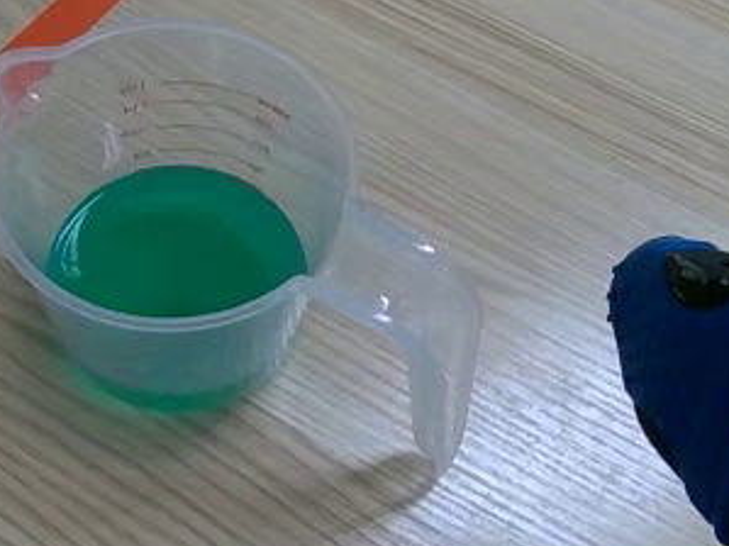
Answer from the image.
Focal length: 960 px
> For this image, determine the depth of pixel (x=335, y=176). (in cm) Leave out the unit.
24.8
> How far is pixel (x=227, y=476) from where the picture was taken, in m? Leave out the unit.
0.279
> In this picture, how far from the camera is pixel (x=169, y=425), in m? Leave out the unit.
0.284
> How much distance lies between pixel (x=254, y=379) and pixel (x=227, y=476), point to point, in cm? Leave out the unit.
2.9
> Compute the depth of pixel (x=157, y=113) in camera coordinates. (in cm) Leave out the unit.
27.1
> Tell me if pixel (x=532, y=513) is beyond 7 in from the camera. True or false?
true
